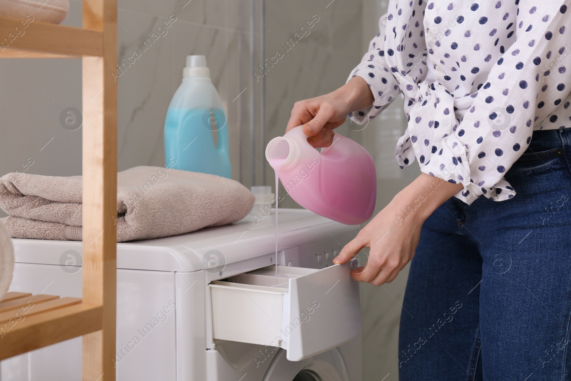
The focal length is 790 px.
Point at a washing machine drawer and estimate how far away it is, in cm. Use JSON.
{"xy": [288, 309], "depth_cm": 114.5}
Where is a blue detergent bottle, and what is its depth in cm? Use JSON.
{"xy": [196, 124], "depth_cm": 155.6}
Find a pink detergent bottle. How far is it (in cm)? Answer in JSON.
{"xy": [326, 176], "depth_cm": 128.8}
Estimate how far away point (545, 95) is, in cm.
110.7
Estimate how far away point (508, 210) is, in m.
1.15
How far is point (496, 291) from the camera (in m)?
1.15
